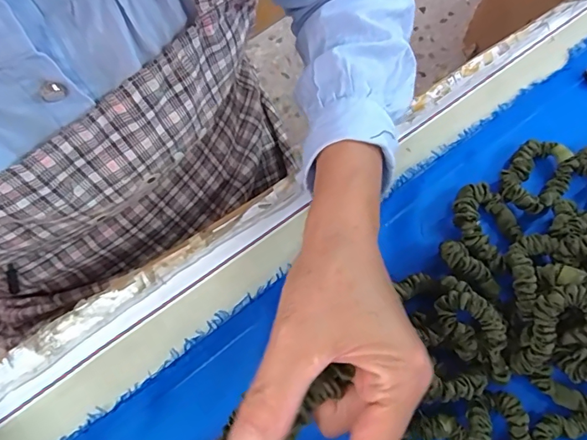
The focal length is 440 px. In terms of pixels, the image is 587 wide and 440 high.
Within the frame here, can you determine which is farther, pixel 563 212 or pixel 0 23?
pixel 563 212

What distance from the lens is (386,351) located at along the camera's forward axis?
195 mm

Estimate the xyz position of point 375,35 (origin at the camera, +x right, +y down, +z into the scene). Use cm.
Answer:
(5.5, -12.1, 28.6)

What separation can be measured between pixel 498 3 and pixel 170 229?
1033mm

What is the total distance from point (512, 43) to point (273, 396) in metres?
0.385

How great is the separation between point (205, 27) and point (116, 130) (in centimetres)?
7.6

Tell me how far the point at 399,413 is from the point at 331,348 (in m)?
0.040

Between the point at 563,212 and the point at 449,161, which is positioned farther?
the point at 449,161

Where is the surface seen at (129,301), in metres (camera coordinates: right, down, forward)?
(-0.112, 0.057, 0.317)

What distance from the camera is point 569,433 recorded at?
0.893ft

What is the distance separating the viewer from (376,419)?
189 mm

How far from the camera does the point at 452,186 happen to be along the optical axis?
340mm

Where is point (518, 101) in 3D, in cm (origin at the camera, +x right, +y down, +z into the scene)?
(19.7, -10.4, 37.0)

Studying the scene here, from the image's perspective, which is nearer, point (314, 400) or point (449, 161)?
point (314, 400)

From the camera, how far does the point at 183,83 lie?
263 millimetres

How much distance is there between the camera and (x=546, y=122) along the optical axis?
0.356m

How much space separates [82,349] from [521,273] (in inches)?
11.62

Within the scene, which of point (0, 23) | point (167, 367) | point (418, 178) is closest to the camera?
point (0, 23)

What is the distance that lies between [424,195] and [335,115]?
12.1cm

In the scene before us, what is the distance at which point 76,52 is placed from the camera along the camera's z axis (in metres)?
0.222

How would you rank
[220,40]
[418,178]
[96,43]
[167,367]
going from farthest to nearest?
[418,178] → [167,367] → [220,40] → [96,43]

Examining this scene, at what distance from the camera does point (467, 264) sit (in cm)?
29.2

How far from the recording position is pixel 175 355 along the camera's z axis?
0.298 metres
